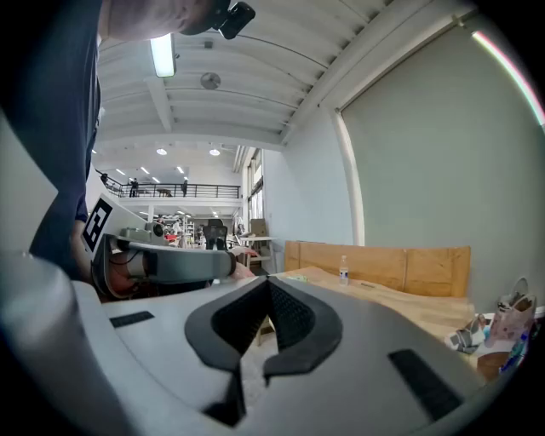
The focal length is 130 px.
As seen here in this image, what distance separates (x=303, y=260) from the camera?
1600 millimetres

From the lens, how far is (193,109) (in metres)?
1.410

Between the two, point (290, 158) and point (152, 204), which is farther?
point (152, 204)

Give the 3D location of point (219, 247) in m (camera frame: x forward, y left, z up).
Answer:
(2.481, 1.081, -0.642)

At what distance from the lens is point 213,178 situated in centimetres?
610.9

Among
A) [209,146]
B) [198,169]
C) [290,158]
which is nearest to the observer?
[290,158]

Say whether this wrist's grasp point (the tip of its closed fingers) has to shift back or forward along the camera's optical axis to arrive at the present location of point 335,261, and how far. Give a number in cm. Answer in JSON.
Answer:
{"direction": "forward", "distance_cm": 102.7}

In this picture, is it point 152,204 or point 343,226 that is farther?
point 152,204

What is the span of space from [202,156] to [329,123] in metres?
6.064

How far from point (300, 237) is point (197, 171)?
6.321m

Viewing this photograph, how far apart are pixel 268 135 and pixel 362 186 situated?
1841 mm

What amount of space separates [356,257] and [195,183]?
6920 mm

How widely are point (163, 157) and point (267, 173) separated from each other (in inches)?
215.66

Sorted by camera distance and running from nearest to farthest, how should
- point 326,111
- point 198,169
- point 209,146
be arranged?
1. point 326,111
2. point 209,146
3. point 198,169

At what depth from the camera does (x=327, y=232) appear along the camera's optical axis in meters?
1.329

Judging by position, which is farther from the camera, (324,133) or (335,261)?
(324,133)

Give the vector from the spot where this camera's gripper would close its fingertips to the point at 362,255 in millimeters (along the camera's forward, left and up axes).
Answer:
(787, -733, -270)

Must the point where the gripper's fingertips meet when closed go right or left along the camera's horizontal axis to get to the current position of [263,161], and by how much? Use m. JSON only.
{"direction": "left", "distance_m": 0.238}

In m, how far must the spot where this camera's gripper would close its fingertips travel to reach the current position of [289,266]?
1.936

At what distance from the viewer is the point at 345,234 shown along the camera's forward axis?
111.0 centimetres

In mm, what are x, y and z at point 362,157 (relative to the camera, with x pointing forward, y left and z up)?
(1073, -900, 580)

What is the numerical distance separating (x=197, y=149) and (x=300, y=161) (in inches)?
220.60

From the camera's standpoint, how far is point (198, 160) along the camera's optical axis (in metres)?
5.490

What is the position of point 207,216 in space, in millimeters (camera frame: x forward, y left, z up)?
(6355, 3412, -43)

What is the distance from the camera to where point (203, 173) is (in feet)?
19.474

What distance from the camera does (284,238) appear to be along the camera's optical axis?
2.213m

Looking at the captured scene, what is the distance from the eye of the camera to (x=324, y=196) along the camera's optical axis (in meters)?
1.383
